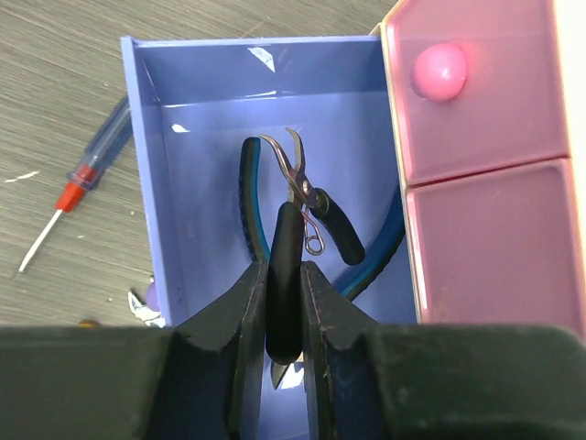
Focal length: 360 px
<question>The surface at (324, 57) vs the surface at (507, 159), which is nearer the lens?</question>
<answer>the surface at (507, 159)</answer>
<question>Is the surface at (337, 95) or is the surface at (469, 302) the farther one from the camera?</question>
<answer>the surface at (337, 95)</answer>
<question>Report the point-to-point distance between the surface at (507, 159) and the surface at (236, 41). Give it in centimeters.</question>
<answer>11.8 cm</answer>
